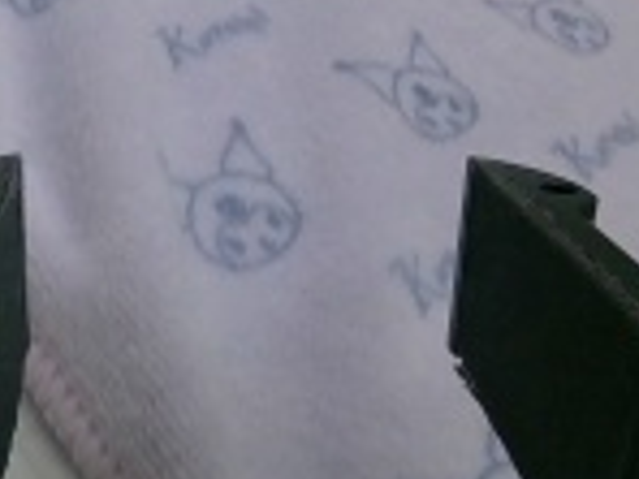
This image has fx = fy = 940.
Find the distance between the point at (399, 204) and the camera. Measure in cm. around 17.1 cm
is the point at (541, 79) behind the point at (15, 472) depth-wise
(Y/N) Y
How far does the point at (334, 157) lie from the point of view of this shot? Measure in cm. around 17.3 cm
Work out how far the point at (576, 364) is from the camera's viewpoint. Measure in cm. around 8.5 cm
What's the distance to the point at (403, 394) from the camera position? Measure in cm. around 14.4 cm
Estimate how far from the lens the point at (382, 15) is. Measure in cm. around 20.5 cm
